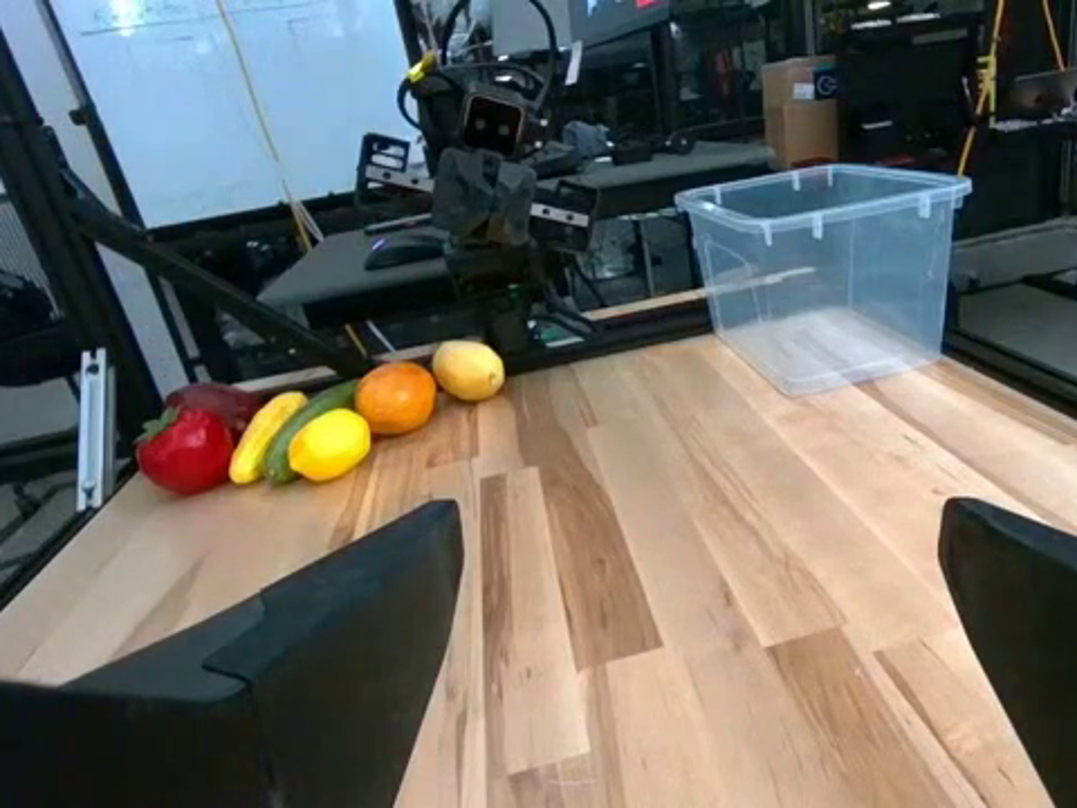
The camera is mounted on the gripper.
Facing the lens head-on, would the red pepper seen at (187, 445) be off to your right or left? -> right
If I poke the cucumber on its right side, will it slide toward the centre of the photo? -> no
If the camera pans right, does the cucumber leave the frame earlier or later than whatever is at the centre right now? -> earlier
